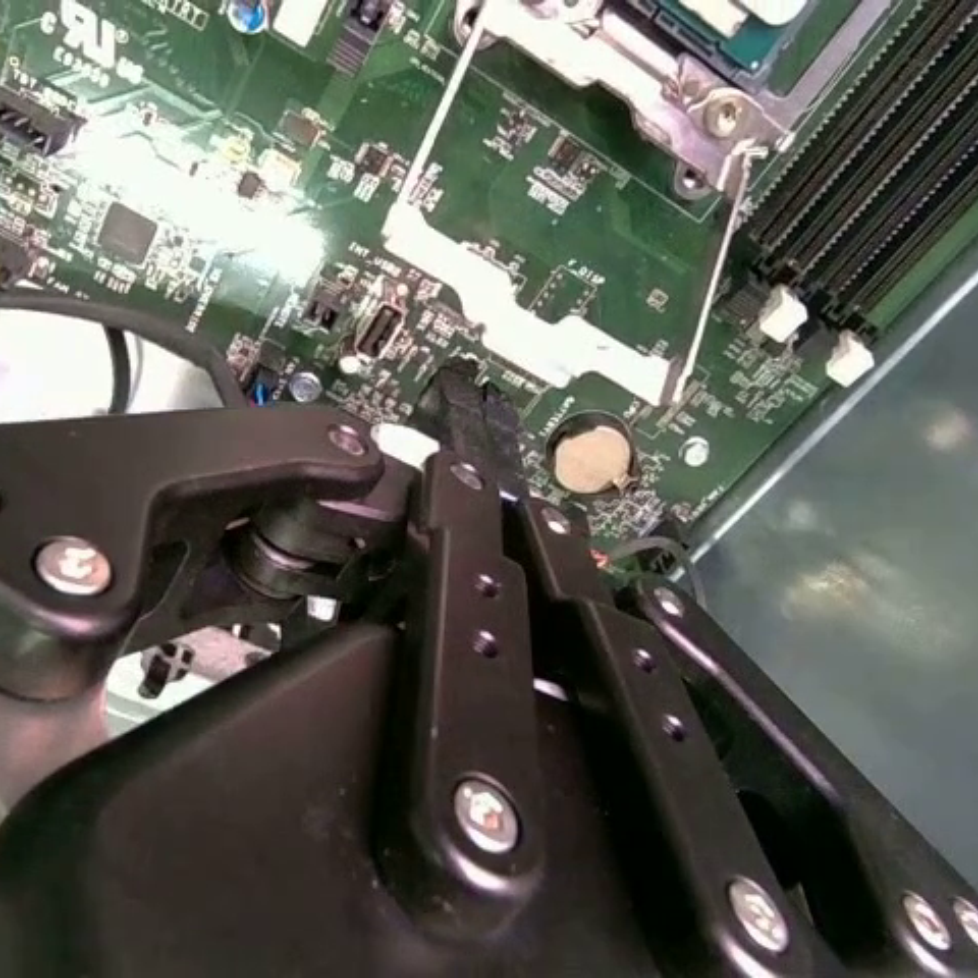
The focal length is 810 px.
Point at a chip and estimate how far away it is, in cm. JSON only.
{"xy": [127, 233], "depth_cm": 17.9}
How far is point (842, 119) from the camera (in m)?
0.163
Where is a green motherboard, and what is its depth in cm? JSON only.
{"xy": [194, 168], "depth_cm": 17.2}
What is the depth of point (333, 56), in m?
0.143
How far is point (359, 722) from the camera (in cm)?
7.5
